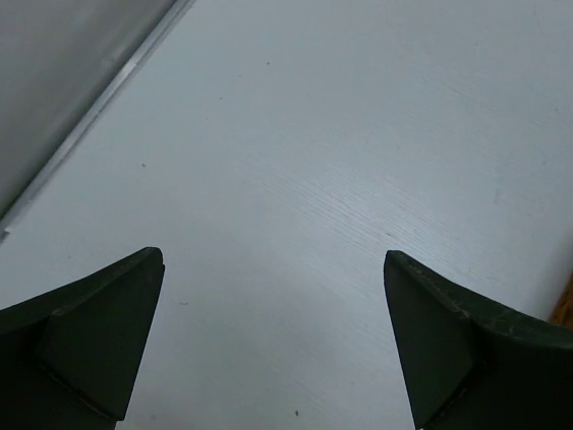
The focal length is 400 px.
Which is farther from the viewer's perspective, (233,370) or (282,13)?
(282,13)

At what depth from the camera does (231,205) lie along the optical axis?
0.378 metres

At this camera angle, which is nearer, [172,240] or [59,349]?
[59,349]

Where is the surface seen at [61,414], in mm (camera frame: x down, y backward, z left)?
(43, -86, 49)

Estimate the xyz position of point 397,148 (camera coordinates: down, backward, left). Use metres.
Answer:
(-0.064, -0.388, -0.108)

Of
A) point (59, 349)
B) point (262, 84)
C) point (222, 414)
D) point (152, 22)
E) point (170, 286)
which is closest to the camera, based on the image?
point (59, 349)

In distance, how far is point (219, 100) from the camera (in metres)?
0.403

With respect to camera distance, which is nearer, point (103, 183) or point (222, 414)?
point (222, 414)

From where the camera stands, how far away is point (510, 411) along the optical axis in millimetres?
65

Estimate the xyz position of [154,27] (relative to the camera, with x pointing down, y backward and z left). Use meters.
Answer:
(-0.216, -0.457, 0.153)

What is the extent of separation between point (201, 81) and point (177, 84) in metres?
0.024

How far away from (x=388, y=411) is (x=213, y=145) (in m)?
0.288

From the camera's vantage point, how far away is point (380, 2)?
16.71 inches

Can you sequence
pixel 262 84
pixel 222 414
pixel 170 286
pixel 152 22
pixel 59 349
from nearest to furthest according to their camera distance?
1. pixel 59 349
2. pixel 222 414
3. pixel 170 286
4. pixel 262 84
5. pixel 152 22

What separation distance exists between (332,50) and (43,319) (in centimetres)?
39.5

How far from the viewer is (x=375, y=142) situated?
0.389 meters

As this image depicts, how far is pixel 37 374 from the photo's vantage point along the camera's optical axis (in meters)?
0.078

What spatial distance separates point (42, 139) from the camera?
42.4 cm

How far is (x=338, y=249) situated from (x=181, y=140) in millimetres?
186

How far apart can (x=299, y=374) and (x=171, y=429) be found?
0.118 metres

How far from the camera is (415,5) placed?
0.423 meters

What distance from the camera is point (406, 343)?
0.394 feet

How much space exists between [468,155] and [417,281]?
1.045ft
